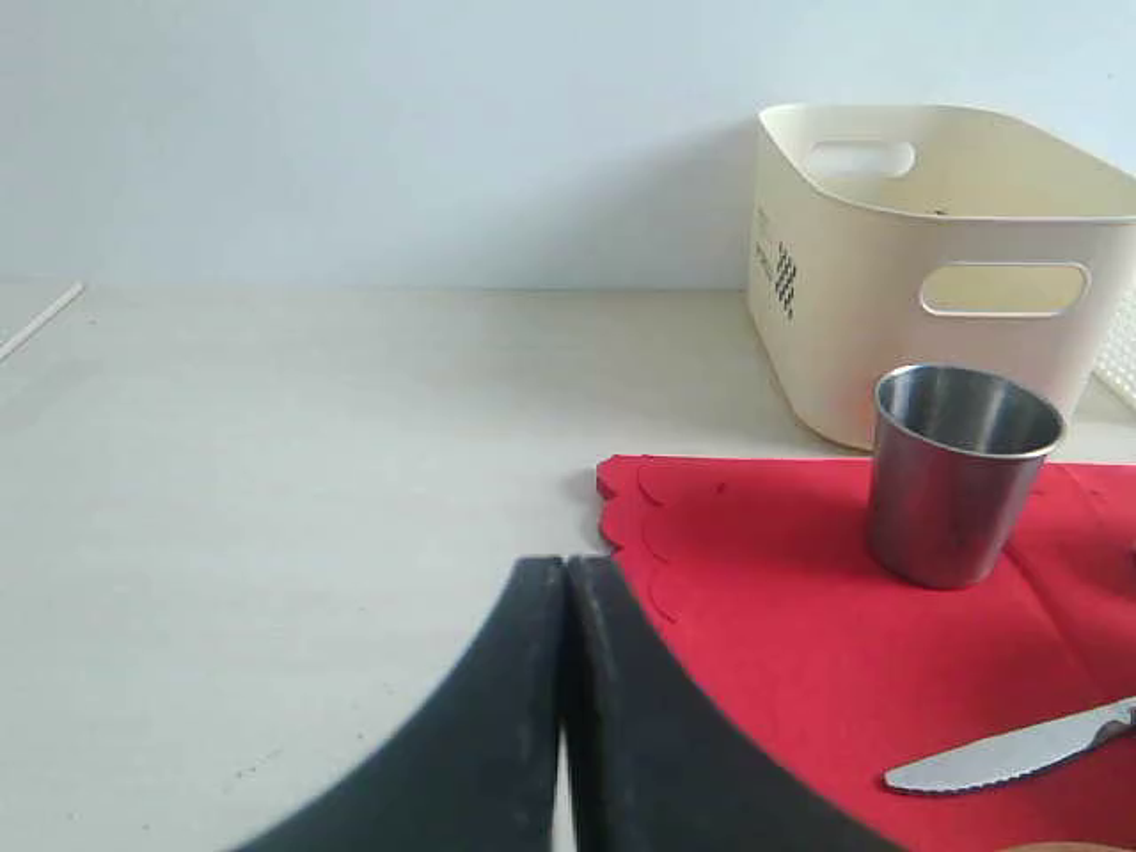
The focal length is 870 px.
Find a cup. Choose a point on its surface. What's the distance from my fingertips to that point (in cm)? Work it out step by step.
Where the fingertips would meet: pixel (576, 619), depth ≈ 12.0 cm
Cup: pixel (955, 473), depth ≈ 35.9 cm
Ahead = object depth - fingertip depth = 35.9 - 12.0 = 23.9 cm
Right of the fingertips ≈ 15.8 cm
Down from the fingertips ≈ 0.3 cm
Straight-line distance = sqrt(ahead^2 + right^2 + down^2) = sqrt(23.9^2 + 15.8^2 + 0.3^2) = 28.7 cm
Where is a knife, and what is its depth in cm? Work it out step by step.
Location: (1012, 751)
Edges: (1007, 734), (1020, 780)
Span in the image = sqrt((1020 - 1007)^2 + (780 - 734)^2) = 48 px
Actual span ≈ 1.7 cm
Distance = focal length * actual span / span in the image = 870 * 1.7 / 48 = 30.8 cm
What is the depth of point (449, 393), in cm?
55.4
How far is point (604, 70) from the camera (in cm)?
61.9
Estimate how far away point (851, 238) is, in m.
0.436
